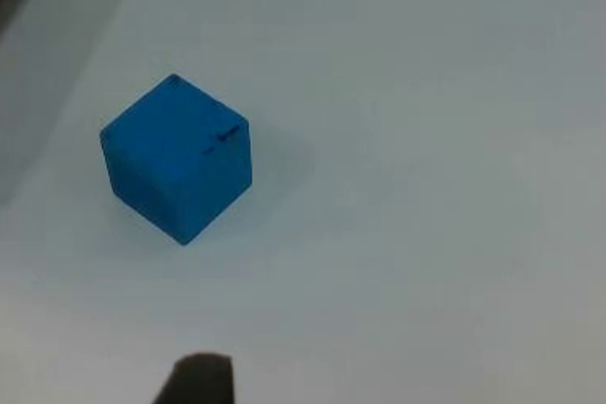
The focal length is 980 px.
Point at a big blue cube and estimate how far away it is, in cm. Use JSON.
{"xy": [178, 157], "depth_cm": 43.7}
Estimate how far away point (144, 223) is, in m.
0.48
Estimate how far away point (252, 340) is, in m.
0.43
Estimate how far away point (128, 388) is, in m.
0.42
